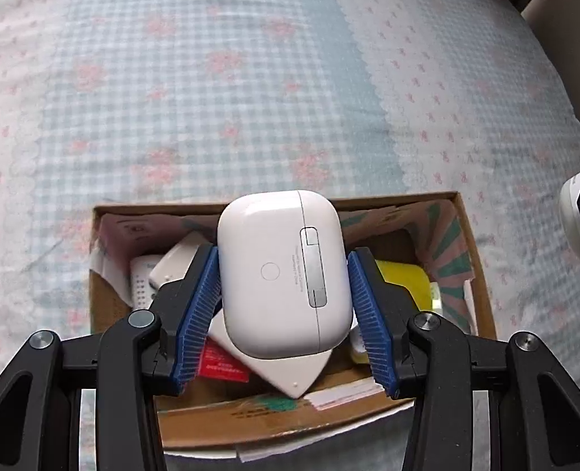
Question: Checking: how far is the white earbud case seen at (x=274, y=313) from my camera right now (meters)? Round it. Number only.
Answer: 0.11

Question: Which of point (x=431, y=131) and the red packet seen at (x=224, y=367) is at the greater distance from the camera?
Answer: point (x=431, y=131)

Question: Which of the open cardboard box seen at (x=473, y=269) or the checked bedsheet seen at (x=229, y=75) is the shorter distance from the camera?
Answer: open cardboard box

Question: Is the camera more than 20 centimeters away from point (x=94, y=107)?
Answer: Yes.

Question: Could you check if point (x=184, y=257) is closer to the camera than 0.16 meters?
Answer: No.

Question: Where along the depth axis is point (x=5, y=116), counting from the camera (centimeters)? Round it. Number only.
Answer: 34

